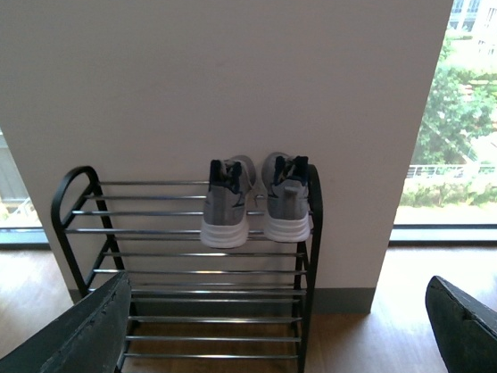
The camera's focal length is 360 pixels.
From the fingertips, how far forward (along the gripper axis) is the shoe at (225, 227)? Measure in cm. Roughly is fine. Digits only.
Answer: 37
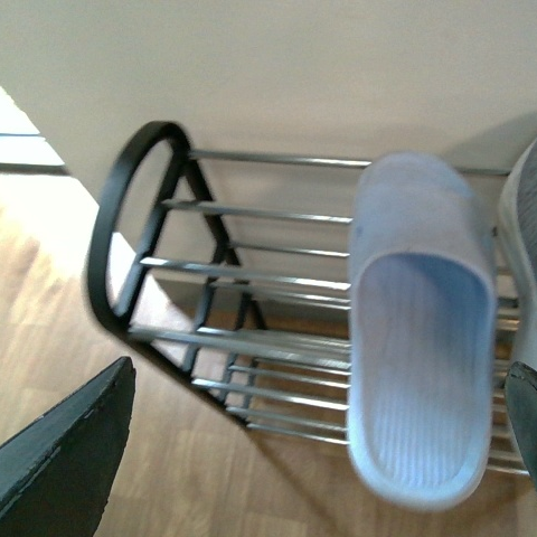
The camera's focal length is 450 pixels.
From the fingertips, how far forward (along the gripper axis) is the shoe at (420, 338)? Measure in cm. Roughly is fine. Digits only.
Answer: 13
